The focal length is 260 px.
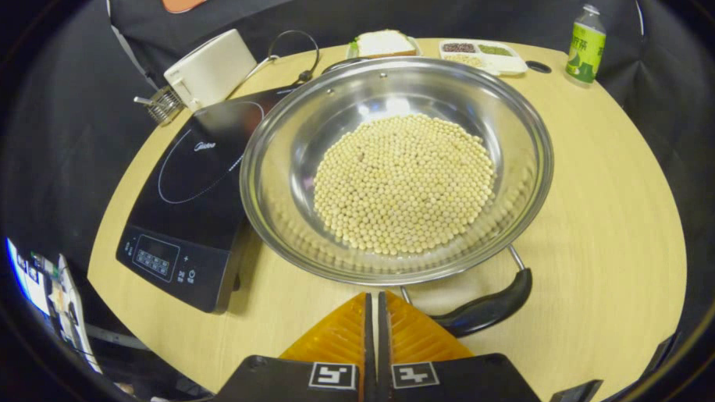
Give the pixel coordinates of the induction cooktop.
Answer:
(198, 196)

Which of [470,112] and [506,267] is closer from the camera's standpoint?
[506,267]

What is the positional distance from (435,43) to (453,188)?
0.467 metres

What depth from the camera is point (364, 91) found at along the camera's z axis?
282 mm

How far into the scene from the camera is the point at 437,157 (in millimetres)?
248

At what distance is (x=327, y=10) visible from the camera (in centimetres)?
49.9

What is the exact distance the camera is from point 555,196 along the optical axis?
0.209 metres

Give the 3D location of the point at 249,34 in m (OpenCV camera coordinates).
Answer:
(-0.349, -0.584, 0.564)

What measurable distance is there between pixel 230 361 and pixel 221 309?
0.088 meters

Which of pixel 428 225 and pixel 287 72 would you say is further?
pixel 287 72

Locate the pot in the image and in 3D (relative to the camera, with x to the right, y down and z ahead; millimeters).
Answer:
(397, 172), at (41, -33, 252)

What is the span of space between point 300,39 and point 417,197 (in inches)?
27.22

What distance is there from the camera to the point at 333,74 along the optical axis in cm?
26.5

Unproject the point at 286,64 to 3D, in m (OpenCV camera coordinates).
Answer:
(-0.194, -0.406, 0.552)

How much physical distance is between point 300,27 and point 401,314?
2.618 ft

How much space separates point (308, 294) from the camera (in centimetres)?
22.7

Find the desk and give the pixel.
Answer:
(603, 223)

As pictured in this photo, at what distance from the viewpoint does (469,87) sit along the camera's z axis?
0.752 feet

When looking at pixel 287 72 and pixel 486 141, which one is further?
pixel 287 72

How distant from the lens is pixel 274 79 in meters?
0.508
